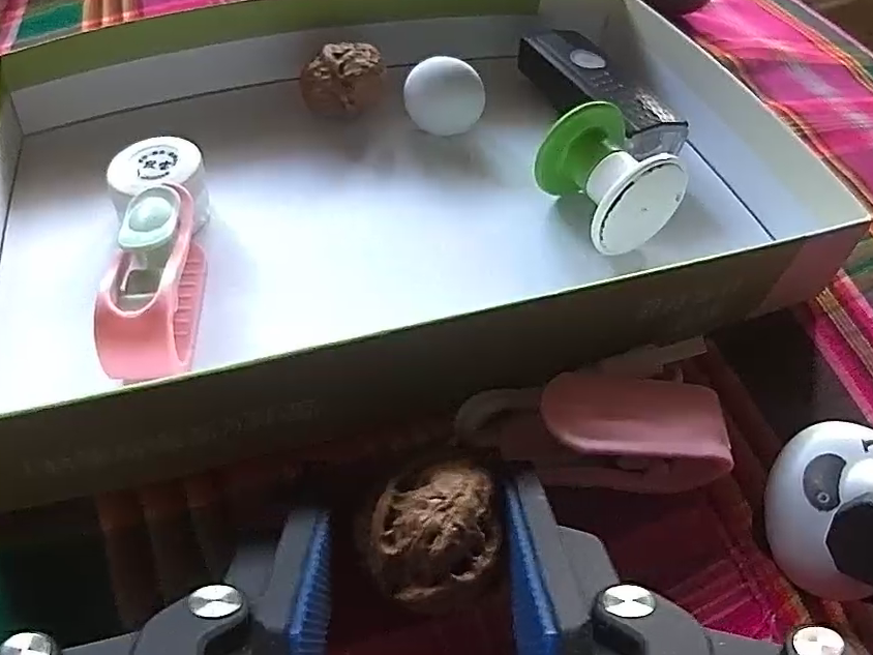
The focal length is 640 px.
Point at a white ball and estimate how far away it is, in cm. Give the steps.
Position in the image: (443, 96)
Endpoints: (402, 96), (485, 96)
Span in pixels = 485 - 402 = 83 px
Real span ≈ 2.6 cm
Depth = focal length · real span / span in pixels = 640 · 2.6 / 83 = 20.0 cm
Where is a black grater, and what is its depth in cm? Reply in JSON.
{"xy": [601, 86], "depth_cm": 19.6}
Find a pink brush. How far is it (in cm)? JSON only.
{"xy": [151, 298], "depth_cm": 12.6}
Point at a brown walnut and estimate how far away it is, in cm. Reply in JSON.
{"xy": [432, 541], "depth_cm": 10.0}
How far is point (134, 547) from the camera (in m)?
0.116
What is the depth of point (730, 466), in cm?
12.2
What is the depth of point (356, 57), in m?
0.189
